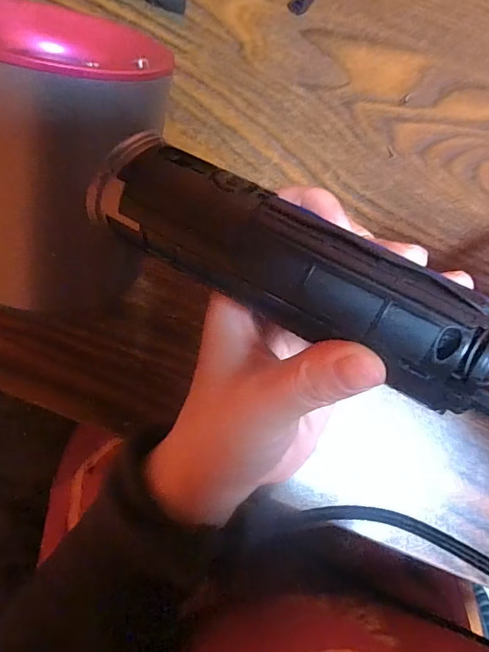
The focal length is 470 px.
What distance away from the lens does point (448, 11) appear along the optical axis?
0.883ft

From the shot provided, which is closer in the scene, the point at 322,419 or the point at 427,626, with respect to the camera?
the point at 322,419

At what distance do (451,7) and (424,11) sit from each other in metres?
0.017

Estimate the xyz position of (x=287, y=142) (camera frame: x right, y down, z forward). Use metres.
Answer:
(0.024, -0.101, 0.256)

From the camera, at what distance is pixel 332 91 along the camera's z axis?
260 mm

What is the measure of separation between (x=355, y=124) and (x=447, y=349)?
0.589 feet

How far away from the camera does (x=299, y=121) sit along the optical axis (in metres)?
0.257

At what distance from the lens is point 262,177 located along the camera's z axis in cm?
25.5

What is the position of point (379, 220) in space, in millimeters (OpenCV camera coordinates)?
(75, -58, 260)

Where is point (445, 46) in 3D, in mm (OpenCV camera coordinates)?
(115, -160, 267)

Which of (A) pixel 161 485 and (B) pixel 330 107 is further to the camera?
(B) pixel 330 107

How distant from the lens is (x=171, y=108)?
0.249m

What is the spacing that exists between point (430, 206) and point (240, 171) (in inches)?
4.24

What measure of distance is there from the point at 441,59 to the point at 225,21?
124 millimetres

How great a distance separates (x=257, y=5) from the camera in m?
0.258

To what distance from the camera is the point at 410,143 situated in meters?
0.262

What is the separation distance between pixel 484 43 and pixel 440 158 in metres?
0.075

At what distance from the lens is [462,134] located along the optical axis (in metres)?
0.265

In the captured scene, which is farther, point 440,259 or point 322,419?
point 440,259

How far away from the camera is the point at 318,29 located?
26.1cm

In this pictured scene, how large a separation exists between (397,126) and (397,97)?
0.016 metres
